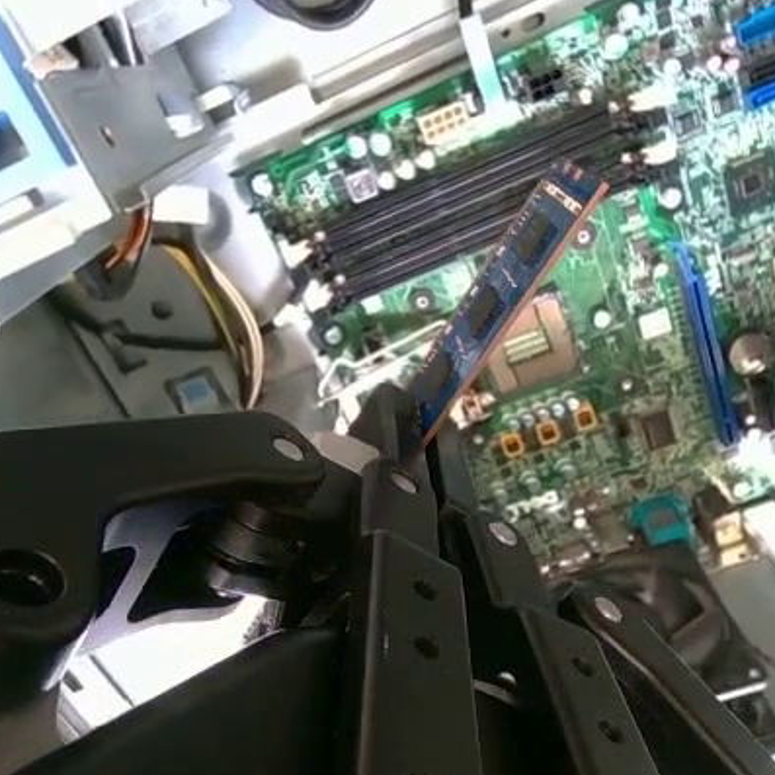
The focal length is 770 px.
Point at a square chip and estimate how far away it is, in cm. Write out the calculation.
Pixel: (752, 182)
Edges: (744, 161), (763, 206)
Apparent size = sqrt((763 - 744)**2 + (206 - 161)**2) = 49 px
Physical size ~ 2.1 cm
Distance = focal length * physical size / apparent size = 770 * 2.1 / 49 = 33.0 cm
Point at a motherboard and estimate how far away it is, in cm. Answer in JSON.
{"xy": [699, 364], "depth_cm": 35.9}
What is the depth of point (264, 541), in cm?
10.8
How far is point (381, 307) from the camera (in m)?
0.35
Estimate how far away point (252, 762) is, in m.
0.07
